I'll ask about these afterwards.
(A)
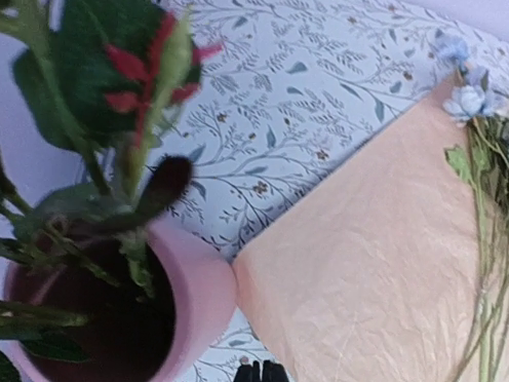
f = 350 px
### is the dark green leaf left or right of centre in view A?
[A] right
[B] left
B

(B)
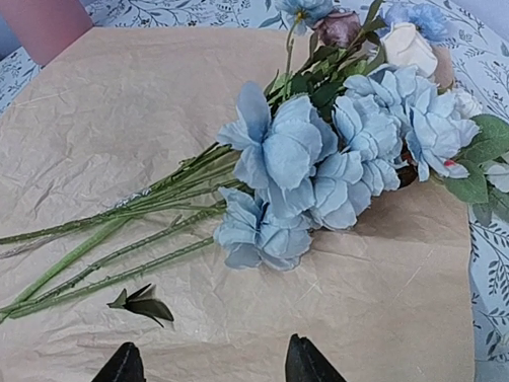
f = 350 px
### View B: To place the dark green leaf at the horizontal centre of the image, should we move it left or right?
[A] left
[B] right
A

